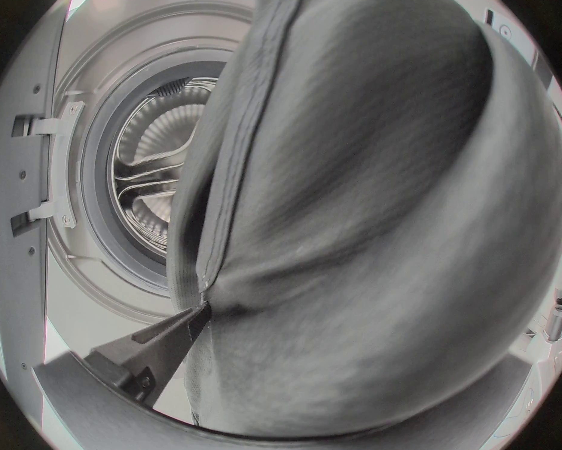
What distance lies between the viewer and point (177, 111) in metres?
0.30

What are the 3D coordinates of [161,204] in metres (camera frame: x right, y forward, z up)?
(-0.334, 0.368, 0.059)

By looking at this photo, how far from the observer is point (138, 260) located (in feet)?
0.49

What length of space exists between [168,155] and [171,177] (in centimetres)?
5.7

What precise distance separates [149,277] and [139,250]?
4.9 centimetres

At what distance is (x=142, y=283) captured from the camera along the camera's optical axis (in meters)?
0.15

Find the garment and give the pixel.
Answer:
(364, 224)

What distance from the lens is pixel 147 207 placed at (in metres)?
0.35

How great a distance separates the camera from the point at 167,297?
17.8cm

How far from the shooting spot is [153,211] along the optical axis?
1.181ft

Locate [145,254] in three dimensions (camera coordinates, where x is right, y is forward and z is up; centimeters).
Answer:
(-19.6, 18.0, -4.2)

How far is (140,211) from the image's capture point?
12.99 inches

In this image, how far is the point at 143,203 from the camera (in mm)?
338
